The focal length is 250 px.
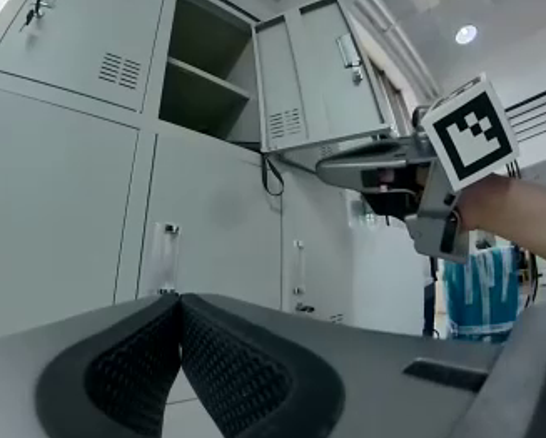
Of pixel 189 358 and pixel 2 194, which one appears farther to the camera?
pixel 2 194

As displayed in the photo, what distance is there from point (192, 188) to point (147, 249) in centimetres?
12.8

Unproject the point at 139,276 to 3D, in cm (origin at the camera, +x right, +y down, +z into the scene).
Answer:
(-17.8, 8.7, 31.8)

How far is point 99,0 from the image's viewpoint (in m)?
0.285

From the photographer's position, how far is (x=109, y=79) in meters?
0.301

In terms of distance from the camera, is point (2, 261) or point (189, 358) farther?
point (2, 261)

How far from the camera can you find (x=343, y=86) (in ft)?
1.698

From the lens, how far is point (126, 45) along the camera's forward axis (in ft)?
1.068

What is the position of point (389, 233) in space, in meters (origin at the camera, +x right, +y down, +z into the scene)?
(0.333, 0.045, 0.757)

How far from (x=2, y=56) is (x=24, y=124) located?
128 mm

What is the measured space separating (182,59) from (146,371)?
0.813 meters

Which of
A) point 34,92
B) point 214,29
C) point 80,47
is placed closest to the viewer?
point 34,92

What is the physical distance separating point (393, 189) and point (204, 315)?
0.227m

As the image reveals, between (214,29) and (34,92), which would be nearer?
(34,92)

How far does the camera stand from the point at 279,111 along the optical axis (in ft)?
1.823

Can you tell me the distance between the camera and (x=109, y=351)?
0.061 meters

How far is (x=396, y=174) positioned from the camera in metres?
0.248

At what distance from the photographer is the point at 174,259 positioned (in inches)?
14.19

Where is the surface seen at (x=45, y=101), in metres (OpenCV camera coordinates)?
(-0.305, -0.160, 0.226)

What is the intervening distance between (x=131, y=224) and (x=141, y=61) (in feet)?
0.979

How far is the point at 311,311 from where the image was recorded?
0.538 metres

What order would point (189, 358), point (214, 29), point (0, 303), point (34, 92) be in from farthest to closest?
point (214, 29) > point (34, 92) > point (0, 303) > point (189, 358)

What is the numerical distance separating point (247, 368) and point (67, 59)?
449 mm
